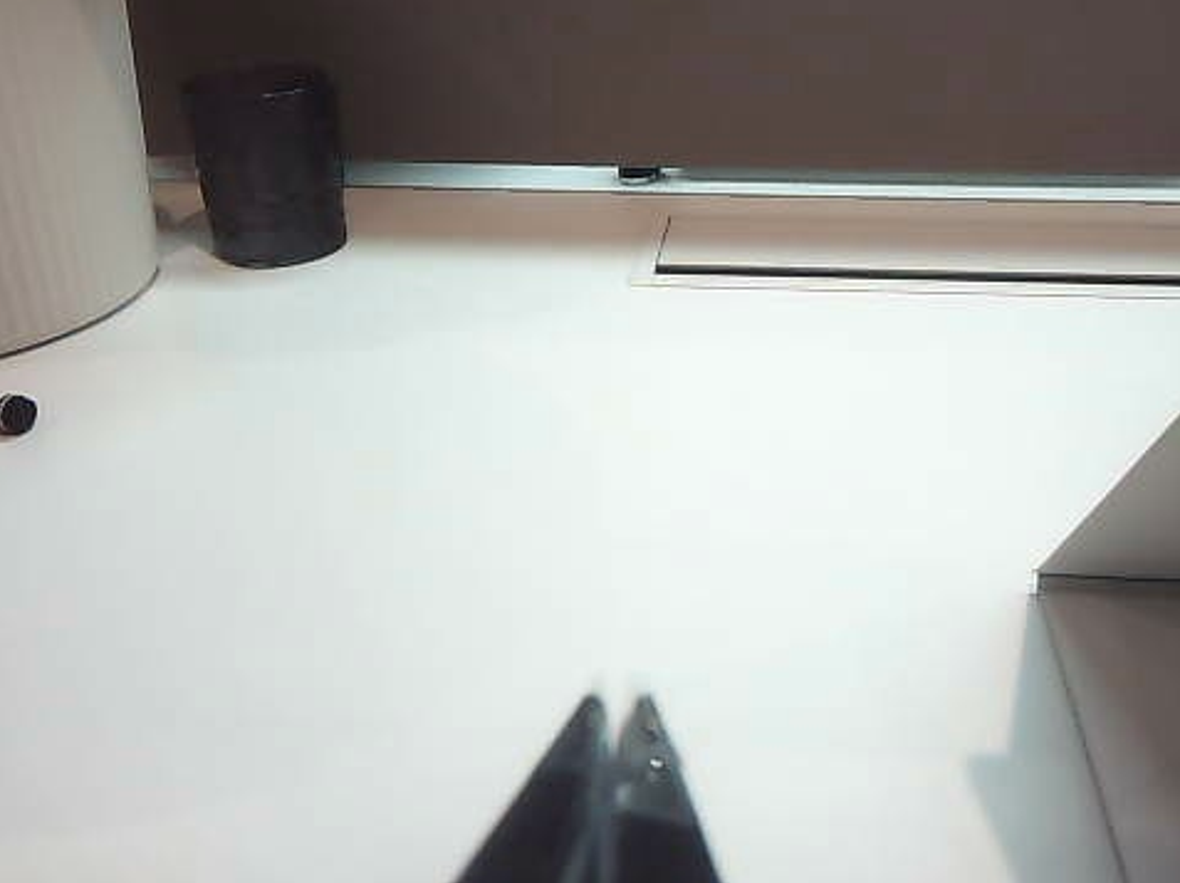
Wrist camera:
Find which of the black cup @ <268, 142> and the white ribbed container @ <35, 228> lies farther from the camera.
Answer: My answer is the black cup.
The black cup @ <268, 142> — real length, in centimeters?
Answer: I'd guess 11.4 cm.
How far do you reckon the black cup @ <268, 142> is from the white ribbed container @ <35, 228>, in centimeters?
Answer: roughly 12.6 cm
